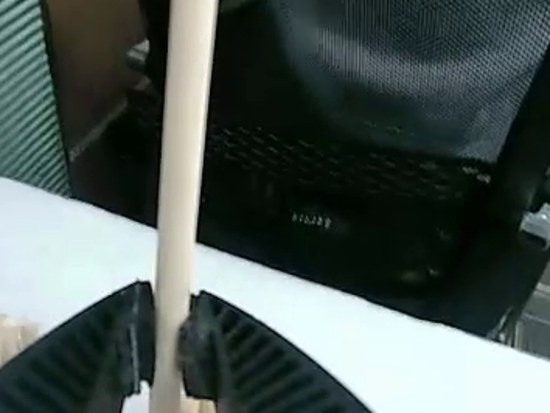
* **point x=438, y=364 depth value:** 41.7 centimeters
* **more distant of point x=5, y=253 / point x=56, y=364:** Point x=5, y=253
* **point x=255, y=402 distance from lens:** 10.2 centimeters
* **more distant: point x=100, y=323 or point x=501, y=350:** Point x=501, y=350
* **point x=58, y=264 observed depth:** 44.2 centimeters
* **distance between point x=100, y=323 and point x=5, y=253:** 35.9 centimeters
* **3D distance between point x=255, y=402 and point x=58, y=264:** 36.7 centimeters
